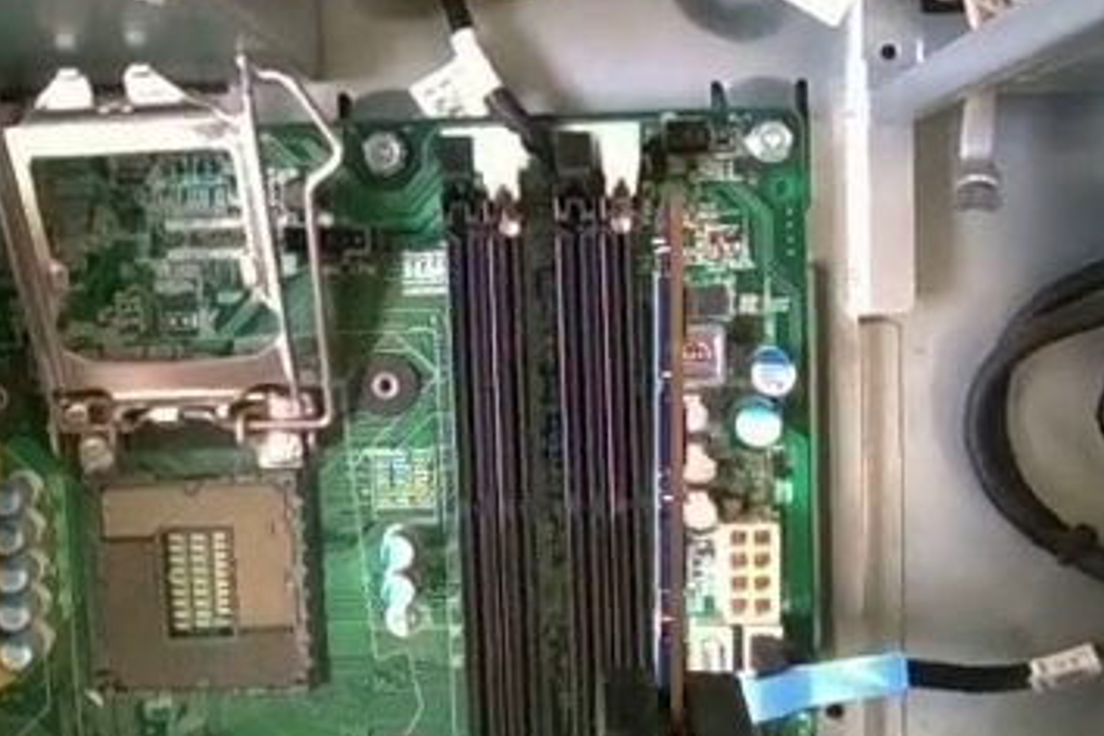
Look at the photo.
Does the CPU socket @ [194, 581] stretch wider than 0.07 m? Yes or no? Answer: no
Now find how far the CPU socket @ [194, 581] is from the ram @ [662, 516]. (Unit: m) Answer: 0.091 m
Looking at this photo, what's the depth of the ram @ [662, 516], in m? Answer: 0.227 m
